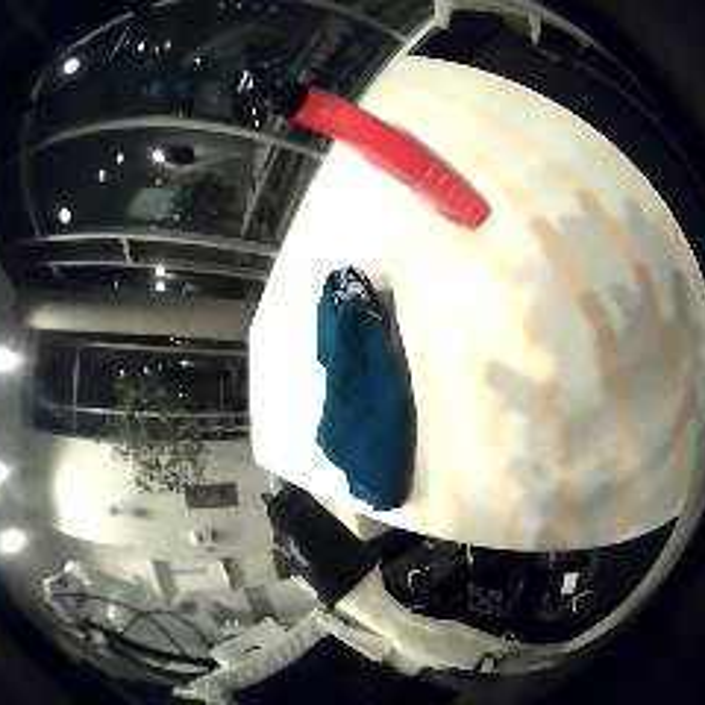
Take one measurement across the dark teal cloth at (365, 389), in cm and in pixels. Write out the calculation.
True span ≈ 10.2 cm
Edge pixels: (327, 389), (406, 389)
Span in pixels = 406 − 327 = 79 px
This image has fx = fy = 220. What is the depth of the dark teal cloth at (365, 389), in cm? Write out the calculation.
Distance from the camera = focal length × true span ÷ span in pixels = 220 × 10.2 ÷ 79 = 28.4 cm
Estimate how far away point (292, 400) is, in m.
0.700
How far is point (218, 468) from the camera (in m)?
2.777
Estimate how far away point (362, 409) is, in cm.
27.6
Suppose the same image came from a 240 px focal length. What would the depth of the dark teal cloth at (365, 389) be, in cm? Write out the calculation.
Distance from the camera = focal length × true span ÷ span in pixels = 240 × 10.2 ÷ 79 = 31.0 cm
